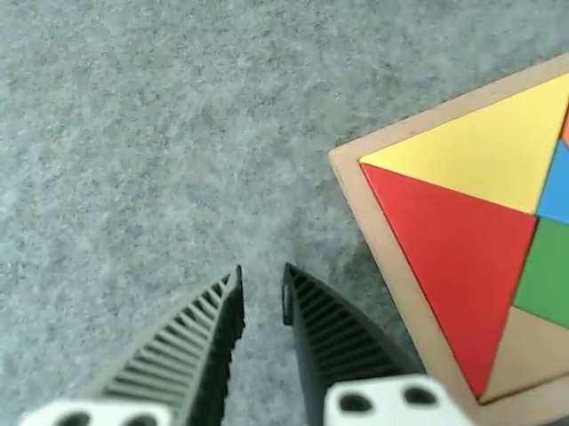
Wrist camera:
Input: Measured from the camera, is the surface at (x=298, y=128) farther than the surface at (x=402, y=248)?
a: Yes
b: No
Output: a: Yes
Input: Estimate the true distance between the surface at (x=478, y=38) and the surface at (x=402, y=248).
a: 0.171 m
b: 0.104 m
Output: b: 0.104 m
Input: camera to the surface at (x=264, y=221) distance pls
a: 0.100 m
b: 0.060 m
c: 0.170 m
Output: c: 0.170 m
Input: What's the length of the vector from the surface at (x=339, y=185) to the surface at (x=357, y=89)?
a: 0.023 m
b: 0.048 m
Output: b: 0.048 m
